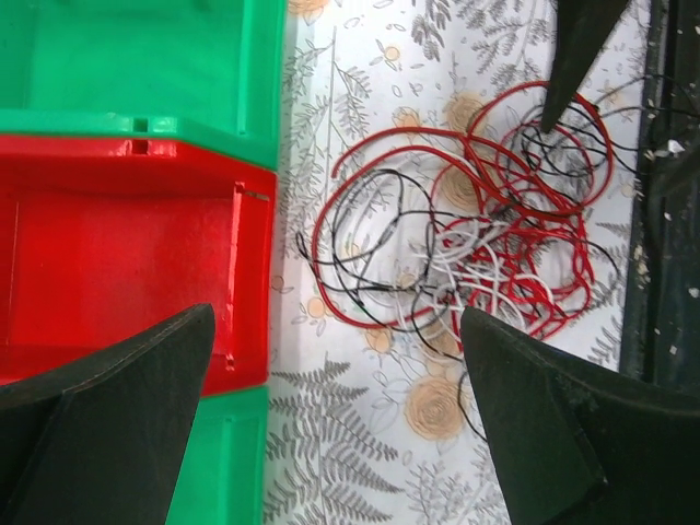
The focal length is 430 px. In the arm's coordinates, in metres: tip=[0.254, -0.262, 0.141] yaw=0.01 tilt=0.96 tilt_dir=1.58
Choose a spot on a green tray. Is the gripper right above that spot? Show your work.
Green tray: at (186, 70)
Spot straight below the gripper: (337, 310)
Error right in the image ≈ -0.099 m
Error up in the image ≈ 0.154 m
Image right, in the arm's axes = (cos(yaw), sin(yaw)) = (cos(0.01), sin(0.01)) = (1.000, 0.010)
Image up, in the arm's axes = (-sin(yaw), cos(yaw)) = (-0.010, 1.000)
Move = error right * image right + error up * image up = -0.099 * (1.000, 0.010) + 0.154 * (-0.010, 1.000) = (-0.101, 0.153) m
Target = tip + move = (0.254, -0.262) + (-0.101, 0.153) = (0.153, -0.109) m
Distance to move = sqrt((-0.101)^2 + 0.153^2) = 0.183 m
Lined up (within 0.02 m)? 0.183 >= 0.02, so no
